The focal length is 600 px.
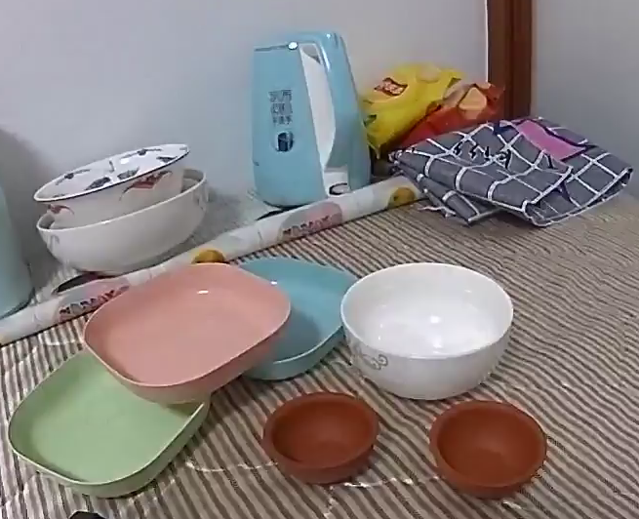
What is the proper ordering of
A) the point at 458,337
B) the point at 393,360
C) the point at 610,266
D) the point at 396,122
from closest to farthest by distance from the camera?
the point at 393,360, the point at 458,337, the point at 610,266, the point at 396,122

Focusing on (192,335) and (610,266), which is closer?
(192,335)

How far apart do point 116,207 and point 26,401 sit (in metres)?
0.22

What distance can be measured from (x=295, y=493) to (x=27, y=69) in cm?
56.1

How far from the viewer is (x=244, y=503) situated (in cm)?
34.3

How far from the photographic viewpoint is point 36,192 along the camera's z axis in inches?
26.45

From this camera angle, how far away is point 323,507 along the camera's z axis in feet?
1.10

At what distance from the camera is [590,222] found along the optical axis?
2.130 feet

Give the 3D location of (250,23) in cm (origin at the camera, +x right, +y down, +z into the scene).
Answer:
(-9.4, -31.0, 74.5)

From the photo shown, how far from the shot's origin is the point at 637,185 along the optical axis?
84.0cm

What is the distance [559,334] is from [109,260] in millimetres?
426

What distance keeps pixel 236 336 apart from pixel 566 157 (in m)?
0.52

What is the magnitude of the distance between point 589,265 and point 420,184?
22.3cm

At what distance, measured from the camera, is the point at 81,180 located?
2.218 ft

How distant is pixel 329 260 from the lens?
1.997ft

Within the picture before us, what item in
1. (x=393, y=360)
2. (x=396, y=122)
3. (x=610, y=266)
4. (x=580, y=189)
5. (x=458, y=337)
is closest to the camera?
(x=393, y=360)

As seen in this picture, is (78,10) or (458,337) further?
(78,10)

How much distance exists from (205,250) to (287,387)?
8.59 inches

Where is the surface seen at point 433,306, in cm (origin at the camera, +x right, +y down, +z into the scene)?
(8.8, 3.6, 46.0)

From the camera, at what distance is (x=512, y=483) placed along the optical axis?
30.7 cm

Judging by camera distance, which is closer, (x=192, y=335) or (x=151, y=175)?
(x=192, y=335)

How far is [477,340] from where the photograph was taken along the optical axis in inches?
17.01

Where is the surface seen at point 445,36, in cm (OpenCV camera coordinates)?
(19.4, -36.5, 91.1)
